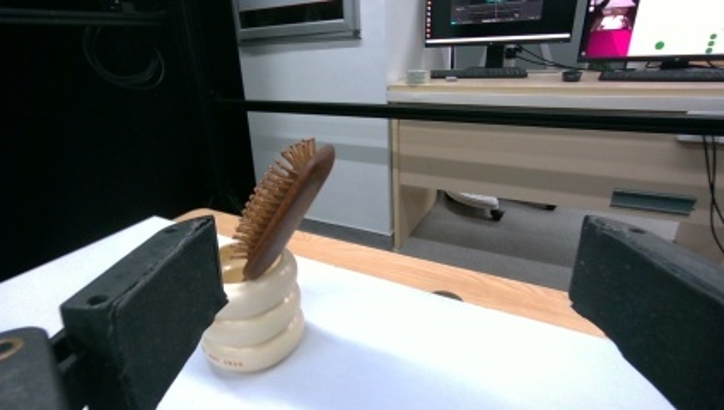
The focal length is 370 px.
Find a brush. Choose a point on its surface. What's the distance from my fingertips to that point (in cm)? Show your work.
Where the fingertips would meet: at (390, 227), depth ≈ 11.2 cm
Brush: at (282, 197), depth ≈ 28.0 cm
Ahead = object depth − fingertip depth = 28.0 − 11.2 = 16.8 cm
Right of the fingertips ≈ -6.8 cm
Down from the fingertips ≈ -1.2 cm
Distance = √(ahead² + right² + down²) = √(16.8² + (-6.8)² + (-1.2)²) = 18.2 cm
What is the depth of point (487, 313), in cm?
41.2
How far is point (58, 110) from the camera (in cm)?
121.7
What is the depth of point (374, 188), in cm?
163.5
